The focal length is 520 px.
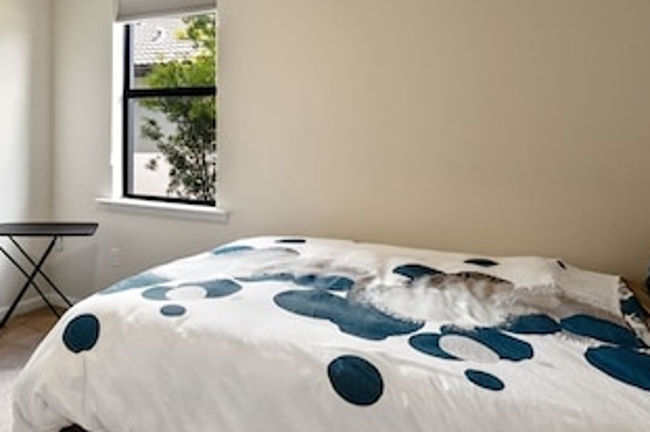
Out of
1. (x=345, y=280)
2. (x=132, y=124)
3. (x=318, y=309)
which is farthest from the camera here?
(x=132, y=124)

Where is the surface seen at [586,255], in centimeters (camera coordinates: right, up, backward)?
(106, -13, -250)

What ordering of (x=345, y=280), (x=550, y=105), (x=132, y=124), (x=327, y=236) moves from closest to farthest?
(x=345, y=280), (x=550, y=105), (x=327, y=236), (x=132, y=124)

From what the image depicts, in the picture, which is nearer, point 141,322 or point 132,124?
point 141,322

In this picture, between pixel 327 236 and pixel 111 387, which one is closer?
pixel 111 387

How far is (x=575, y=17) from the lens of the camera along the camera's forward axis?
2.34m

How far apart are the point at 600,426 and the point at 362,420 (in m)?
0.45

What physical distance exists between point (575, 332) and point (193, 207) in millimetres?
2134

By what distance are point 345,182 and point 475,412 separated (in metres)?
1.68

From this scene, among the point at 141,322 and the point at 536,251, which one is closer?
the point at 141,322

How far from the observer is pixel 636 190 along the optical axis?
7.87ft

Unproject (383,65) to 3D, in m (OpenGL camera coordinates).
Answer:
(0.27, 0.77, -2.63)

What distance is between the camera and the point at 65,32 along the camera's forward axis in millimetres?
3281

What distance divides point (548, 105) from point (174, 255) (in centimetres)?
216

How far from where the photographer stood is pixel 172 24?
3175mm

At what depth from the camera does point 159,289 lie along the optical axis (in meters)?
1.74

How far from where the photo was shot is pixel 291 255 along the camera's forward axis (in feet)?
7.48

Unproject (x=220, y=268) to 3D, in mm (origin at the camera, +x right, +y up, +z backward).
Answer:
(-421, -191, -2043)

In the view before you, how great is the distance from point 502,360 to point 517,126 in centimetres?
137

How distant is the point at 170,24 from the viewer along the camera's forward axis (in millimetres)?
3181

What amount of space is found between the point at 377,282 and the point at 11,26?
2867mm

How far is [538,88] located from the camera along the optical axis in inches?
95.6

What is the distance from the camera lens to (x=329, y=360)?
1.35 meters
